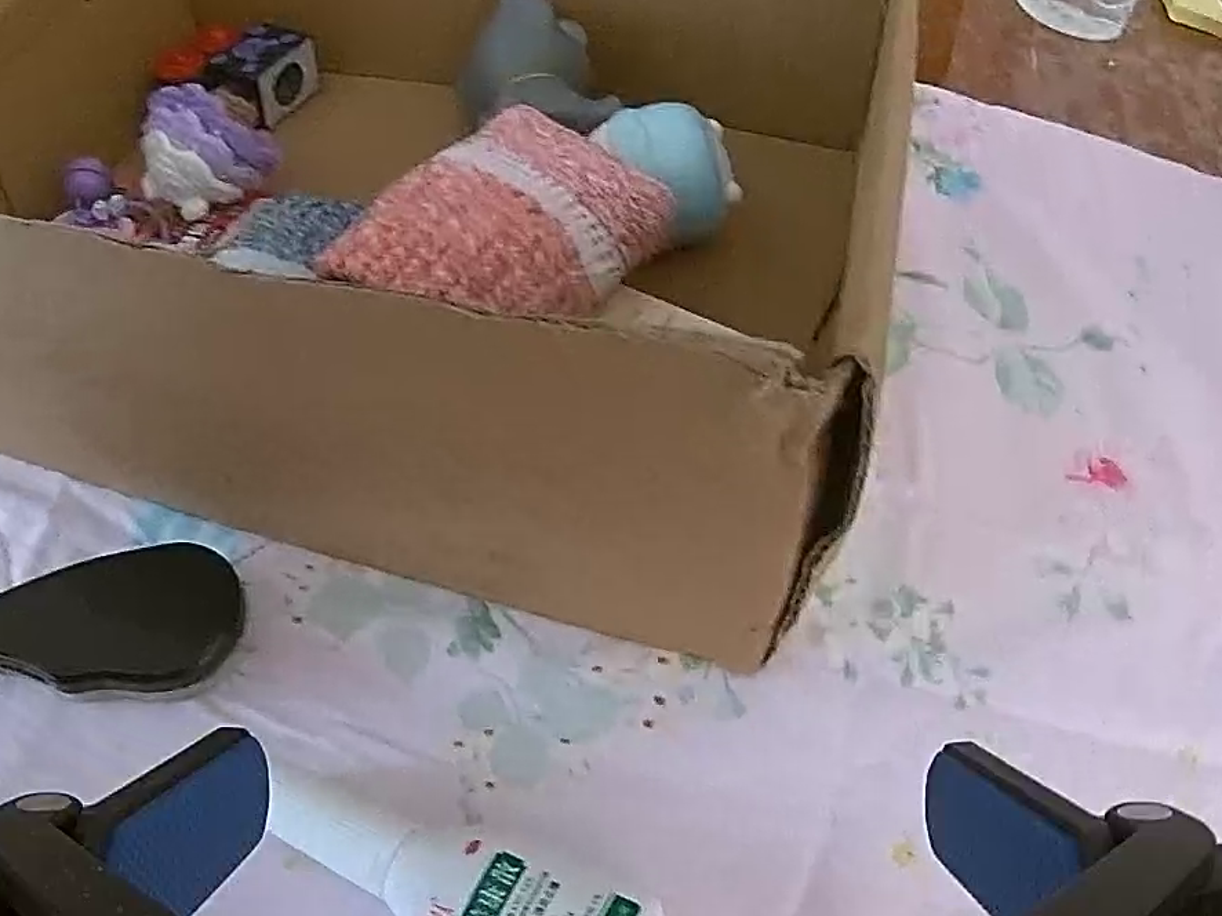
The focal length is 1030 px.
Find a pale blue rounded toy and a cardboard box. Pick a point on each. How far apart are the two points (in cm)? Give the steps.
Pale blue rounded toy: pixel (670, 144), depth: about 28.2 cm
Cardboard box: pixel (654, 486), depth: about 18.1 cm
Gap across the image: about 10.1 cm
Depth gap = 28.2 - 18.1 = 10.1 cm
Distance = sqrt(gap across the image^2 + depth gap^2) = sqrt(10.1^2 + 10.1^2) = 14.3 cm
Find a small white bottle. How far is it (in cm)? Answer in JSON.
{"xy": [501, 915], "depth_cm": 18.6}
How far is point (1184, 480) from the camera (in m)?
0.266
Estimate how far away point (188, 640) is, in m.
0.227
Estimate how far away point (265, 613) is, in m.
0.244
